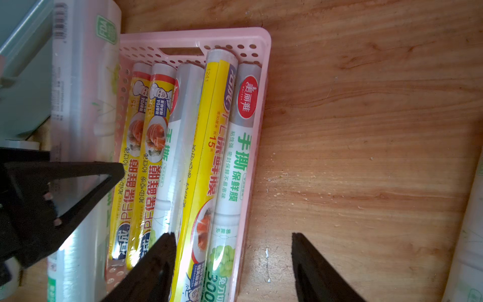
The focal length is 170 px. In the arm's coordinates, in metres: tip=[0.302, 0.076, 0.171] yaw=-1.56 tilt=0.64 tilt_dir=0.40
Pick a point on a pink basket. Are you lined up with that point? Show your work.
Pink basket: pixel (249, 42)
Going straight down, the gripper lands at: (266, 199)
Offset right in the picture ≈ -0.010 m
Offset up in the picture ≈ 0.175 m
Picture right, in the arm's axes = (cos(yaw), sin(yaw)) = (cos(-1.56), sin(-1.56)) = (0.011, -1.000)
Picture up, in the arm's axes = (-sin(yaw), cos(yaw)) = (1.000, 0.011)
Move = offset right * picture right + offset up * picture up = -0.010 * (0.011, -1.000) + 0.175 * (1.000, 0.011) = (0.175, 0.012) m
New position = tip + move = (0.302, 0.076) + (0.175, 0.012) = (0.477, 0.088) m
Distance to move = sqrt(0.175^2 + 0.012^2) = 0.175 m
Lined up (within 0.02 m)? 0.175 >= 0.02, so no
